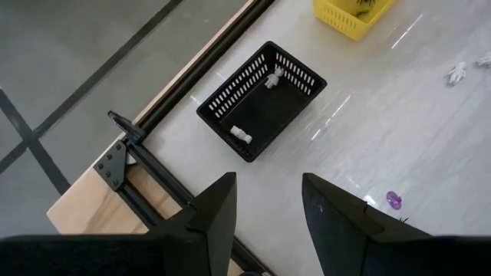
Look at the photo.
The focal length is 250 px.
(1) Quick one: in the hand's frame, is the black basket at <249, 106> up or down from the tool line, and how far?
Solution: For the arm to point straight at the black basket at <249, 106>, its up/down shift in the gripper frame is 30 mm down.
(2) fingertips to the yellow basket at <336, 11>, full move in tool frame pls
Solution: Measured from the fingertips in gripper coordinates, the yellow basket at <336, 11> lies 124 mm right, 112 mm up and 324 mm forward.
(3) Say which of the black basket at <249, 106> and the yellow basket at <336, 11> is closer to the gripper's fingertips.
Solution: Of the two candidates, the black basket at <249, 106> and the yellow basket at <336, 11>, the one nearest the TCP is the black basket.
